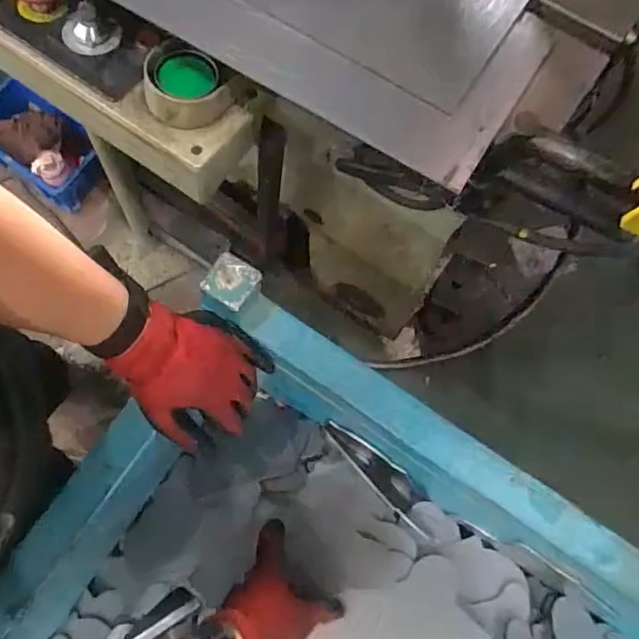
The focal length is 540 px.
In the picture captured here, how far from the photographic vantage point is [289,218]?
1305 millimetres

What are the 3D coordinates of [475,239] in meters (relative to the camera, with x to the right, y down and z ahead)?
(0.390, -0.211, 1.483)

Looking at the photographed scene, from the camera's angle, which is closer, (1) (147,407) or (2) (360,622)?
(1) (147,407)

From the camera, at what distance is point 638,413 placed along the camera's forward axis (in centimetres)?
160.2

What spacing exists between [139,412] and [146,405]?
28 millimetres

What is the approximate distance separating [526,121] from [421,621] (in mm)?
508

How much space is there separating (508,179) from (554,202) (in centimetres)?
5.0

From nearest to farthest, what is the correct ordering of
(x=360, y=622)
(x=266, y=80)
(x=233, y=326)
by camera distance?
(x=233, y=326), (x=266, y=80), (x=360, y=622)

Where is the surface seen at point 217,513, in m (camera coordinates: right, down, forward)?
(-0.122, 0.224, 0.611)

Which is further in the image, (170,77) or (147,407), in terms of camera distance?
(170,77)

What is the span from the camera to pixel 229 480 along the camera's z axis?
0.624 m

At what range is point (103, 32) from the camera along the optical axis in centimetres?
60.2

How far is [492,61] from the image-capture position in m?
0.579

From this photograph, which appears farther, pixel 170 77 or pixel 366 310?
pixel 366 310

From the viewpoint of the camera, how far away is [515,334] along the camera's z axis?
1.728 meters

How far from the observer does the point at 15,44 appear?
57.0 cm

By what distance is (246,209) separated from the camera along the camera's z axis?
1301mm

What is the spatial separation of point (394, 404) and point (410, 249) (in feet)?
1.560

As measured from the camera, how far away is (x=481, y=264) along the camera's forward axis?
4.922 ft

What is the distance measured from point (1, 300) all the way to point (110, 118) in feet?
1.216

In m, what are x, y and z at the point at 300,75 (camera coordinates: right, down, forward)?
(-0.022, -0.243, 0.534)

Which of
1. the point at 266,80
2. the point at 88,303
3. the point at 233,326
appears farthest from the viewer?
the point at 266,80

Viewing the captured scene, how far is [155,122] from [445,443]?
1.458 ft
